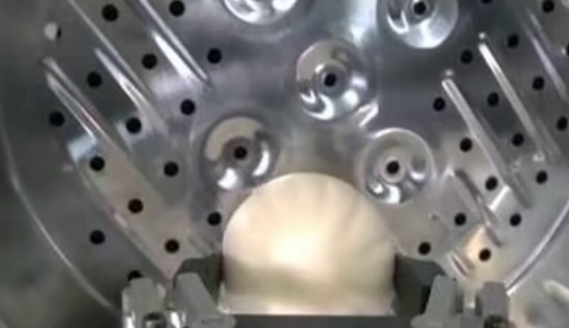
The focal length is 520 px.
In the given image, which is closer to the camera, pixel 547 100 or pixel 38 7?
pixel 38 7

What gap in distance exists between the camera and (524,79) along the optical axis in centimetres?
24.4

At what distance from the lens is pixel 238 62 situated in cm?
22.2

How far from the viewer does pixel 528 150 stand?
0.831ft

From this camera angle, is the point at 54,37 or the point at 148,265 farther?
the point at 148,265

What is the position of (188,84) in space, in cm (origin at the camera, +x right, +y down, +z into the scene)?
(-4.1, -3.4, 22.2)

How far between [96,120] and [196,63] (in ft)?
0.159

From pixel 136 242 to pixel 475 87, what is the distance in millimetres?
170

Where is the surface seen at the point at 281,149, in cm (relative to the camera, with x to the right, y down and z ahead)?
(-0.1, -0.7, 23.5)

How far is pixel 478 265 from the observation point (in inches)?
10.36

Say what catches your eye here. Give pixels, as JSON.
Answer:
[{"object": "bun", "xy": [304, 246]}]

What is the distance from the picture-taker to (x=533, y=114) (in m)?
0.249

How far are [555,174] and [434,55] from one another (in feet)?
0.290

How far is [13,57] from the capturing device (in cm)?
20.1

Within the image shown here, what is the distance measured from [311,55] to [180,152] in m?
0.071

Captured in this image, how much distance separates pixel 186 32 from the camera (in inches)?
8.50

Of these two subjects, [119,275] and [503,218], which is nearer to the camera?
[119,275]

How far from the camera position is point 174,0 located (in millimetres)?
212
